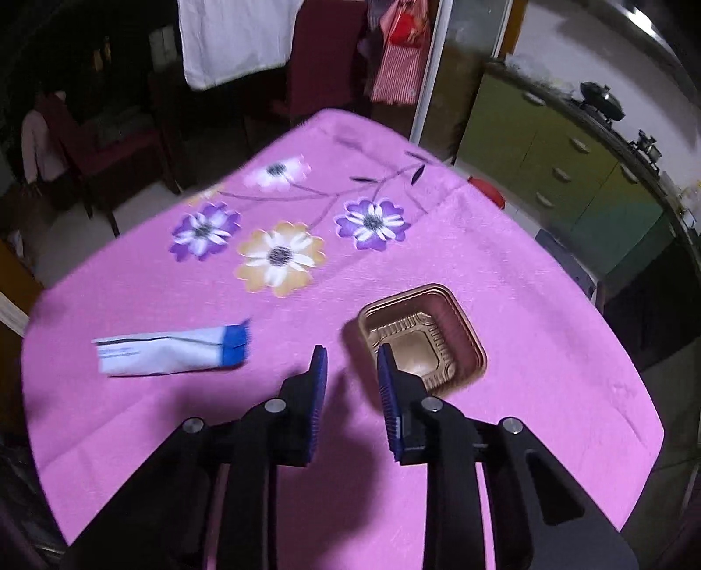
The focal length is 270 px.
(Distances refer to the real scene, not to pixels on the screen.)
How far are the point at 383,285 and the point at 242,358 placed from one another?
109 millimetres

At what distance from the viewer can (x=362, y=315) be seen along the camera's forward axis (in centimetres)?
16.1

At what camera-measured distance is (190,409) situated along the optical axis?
0.137m

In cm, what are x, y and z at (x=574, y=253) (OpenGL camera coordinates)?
(139.0, 22.0, -122.6)

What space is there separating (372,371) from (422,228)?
5.03 inches

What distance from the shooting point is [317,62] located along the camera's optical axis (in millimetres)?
775

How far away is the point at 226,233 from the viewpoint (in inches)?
8.38

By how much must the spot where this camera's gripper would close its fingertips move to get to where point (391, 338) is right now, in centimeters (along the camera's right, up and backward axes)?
(2.6, 0.5, -4.3)

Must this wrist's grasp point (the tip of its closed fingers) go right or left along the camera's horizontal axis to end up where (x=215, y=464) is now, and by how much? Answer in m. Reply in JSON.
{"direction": "left", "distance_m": 0.041}

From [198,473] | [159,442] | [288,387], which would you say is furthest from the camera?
[159,442]

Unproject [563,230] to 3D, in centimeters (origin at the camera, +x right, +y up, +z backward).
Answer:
(128.2, 35.0, -121.2)

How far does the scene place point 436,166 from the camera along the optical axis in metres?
0.247

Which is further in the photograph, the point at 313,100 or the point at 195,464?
the point at 313,100

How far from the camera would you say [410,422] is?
74 mm

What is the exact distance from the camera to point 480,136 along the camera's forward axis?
1.270 metres

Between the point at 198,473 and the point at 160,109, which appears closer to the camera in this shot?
the point at 198,473

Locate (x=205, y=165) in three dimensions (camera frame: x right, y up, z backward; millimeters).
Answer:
(-902, 780, -1394)

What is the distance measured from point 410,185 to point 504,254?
109 millimetres

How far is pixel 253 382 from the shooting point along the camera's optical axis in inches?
6.00

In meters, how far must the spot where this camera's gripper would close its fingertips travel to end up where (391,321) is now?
0.056

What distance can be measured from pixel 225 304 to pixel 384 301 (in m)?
0.110

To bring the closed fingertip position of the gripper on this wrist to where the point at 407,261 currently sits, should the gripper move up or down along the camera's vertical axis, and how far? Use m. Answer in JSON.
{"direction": "up", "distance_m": 0.058}

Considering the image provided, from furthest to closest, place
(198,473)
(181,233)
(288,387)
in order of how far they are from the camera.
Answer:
(181,233) → (288,387) → (198,473)

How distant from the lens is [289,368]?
0.522 feet

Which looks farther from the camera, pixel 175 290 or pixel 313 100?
pixel 313 100

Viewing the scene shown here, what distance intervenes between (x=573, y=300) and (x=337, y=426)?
221 mm

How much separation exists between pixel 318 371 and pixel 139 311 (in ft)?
0.554
